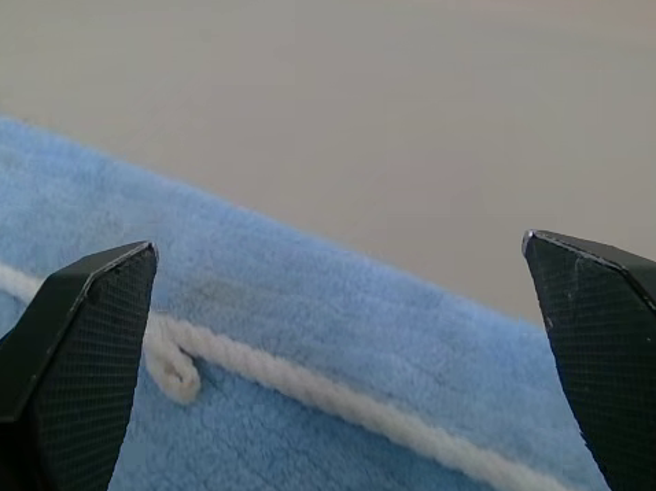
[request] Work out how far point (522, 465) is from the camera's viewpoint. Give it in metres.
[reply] 0.134 metres
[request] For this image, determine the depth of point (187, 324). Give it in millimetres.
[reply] 169 millimetres
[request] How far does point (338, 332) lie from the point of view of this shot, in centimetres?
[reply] 16.8 centimetres
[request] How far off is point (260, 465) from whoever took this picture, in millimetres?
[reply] 137 millimetres
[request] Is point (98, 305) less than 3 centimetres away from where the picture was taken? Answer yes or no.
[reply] no
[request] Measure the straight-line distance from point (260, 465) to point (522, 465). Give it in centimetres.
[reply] 6.3 centimetres
